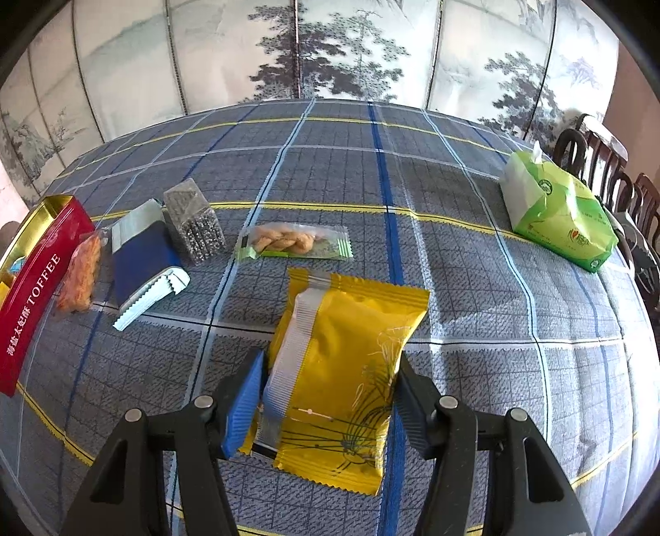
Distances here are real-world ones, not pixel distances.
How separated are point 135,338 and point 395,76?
102.0cm

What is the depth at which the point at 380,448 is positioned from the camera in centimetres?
8.7

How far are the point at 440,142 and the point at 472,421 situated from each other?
34.7 cm

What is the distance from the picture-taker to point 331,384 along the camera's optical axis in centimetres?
9.8

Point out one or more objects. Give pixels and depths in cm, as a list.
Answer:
- worktop [475,288]: 14.7 cm
- tablecloth [454,288]: 14.7 cm

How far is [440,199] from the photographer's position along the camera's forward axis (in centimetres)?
20.2

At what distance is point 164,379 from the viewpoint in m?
0.11

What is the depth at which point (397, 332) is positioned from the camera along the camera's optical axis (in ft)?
0.34

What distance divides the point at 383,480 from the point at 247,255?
14.8 centimetres

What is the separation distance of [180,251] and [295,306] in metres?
0.11

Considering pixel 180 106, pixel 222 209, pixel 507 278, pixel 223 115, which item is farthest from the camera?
pixel 180 106

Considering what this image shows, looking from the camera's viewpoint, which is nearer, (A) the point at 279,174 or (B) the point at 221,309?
(B) the point at 221,309

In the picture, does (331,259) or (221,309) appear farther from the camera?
(331,259)

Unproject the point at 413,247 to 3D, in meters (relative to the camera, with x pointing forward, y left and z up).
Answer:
(0.167, -0.061, 0.026)

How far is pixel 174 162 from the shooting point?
0.840ft

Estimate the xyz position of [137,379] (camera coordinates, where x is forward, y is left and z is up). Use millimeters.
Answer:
(112, 111, -56)

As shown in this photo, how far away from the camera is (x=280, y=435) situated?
95mm

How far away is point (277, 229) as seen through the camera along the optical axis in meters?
0.16
